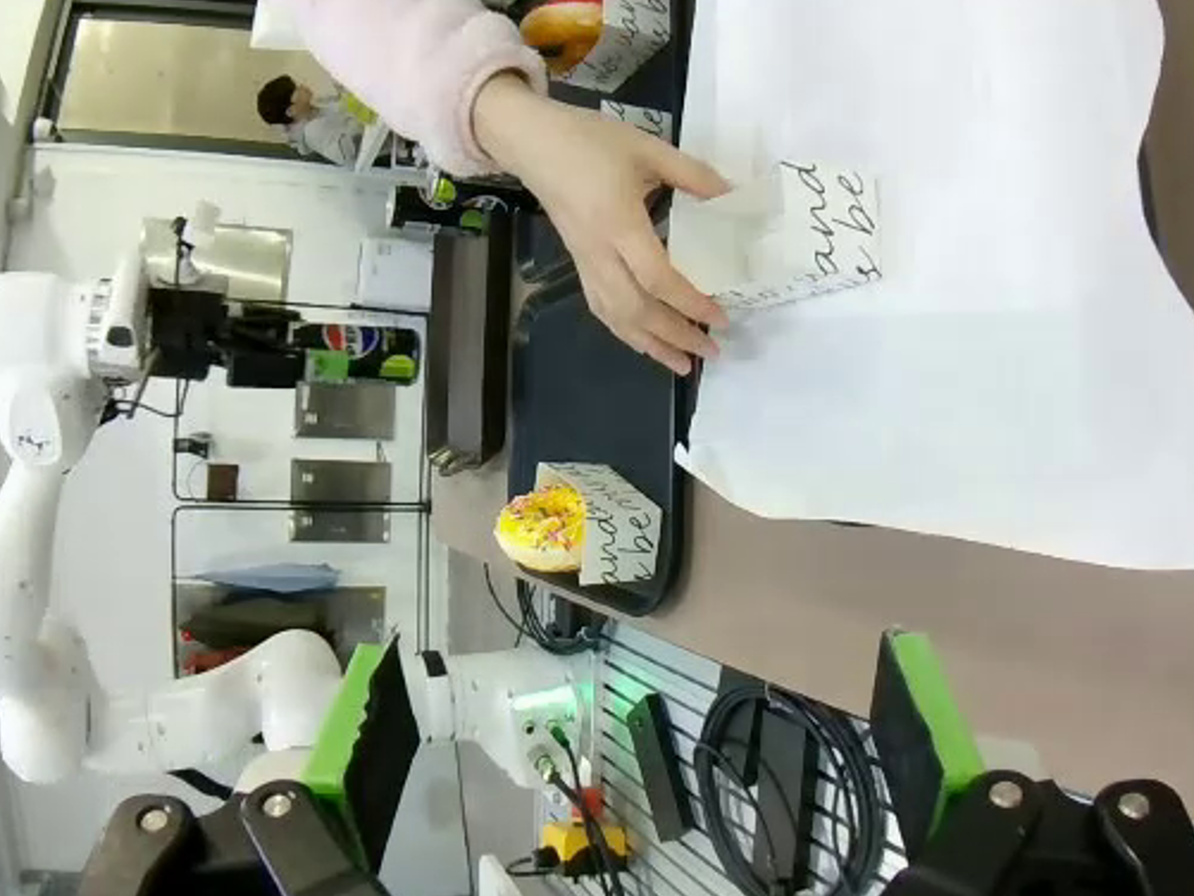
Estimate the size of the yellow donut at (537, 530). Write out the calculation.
True size ≈ 5.7 cm
Edges: (539, 489), (539, 570)
Size in pixels = 570 − 489 = 81 px
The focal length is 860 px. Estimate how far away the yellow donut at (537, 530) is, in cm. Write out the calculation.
Distance from the camera = focal length × true size ÷ size in pixels = 860 × 5.7 ÷ 81 = 60.5 cm
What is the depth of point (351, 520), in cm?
425.1
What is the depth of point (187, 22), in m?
3.867
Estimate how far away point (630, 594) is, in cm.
60.9
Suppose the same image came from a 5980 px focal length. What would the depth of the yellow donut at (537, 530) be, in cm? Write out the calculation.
Distance from the camera = focal length × true size ÷ size in pixels = 5980 × 5.7 ÷ 81 = 420.8 cm
